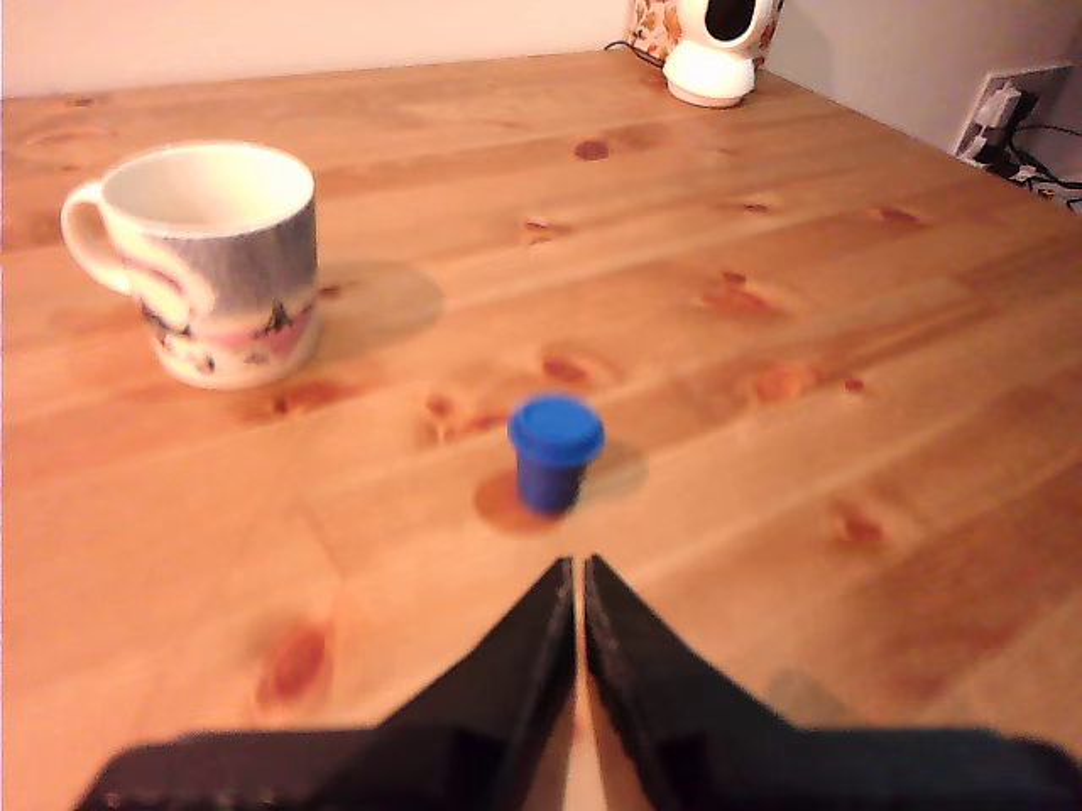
Hey, how wide's the cup, in centimeters? Just the number.
11.1
What is the longest dimension of the capsule, in centimeters? Just the number.
4.9
Check whether the width of the capsule is under 4.7cm.
yes
